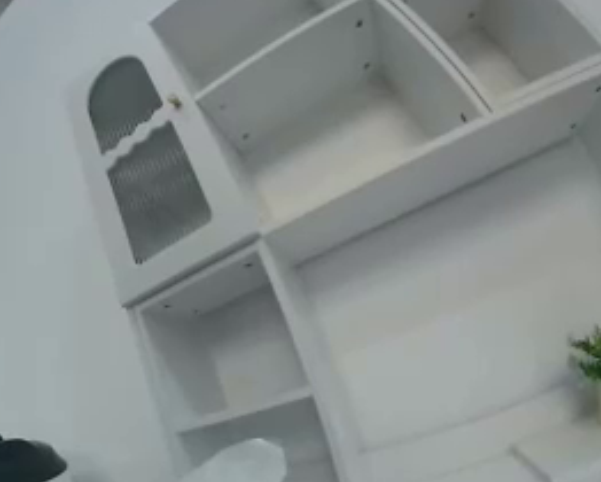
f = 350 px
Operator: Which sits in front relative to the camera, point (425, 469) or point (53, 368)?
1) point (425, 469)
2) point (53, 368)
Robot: 1)
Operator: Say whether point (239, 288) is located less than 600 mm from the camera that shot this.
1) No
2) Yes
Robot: 1)
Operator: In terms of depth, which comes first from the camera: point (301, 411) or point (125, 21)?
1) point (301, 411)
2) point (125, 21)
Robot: 1)
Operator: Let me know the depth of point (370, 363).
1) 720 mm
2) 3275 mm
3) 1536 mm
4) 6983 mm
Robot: 1)
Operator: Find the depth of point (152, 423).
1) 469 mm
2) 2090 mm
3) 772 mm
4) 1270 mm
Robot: 3)
